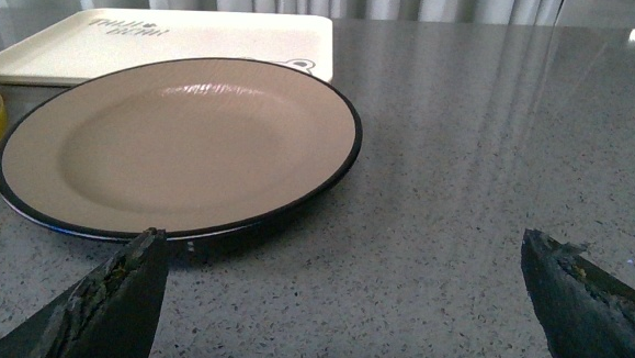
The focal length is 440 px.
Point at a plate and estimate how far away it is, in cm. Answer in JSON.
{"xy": [205, 146], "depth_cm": 32.1}
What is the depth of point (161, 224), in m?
0.212
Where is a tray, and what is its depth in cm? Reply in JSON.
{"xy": [98, 42], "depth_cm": 58.6}
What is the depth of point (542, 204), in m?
0.296
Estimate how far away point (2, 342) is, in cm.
6.4
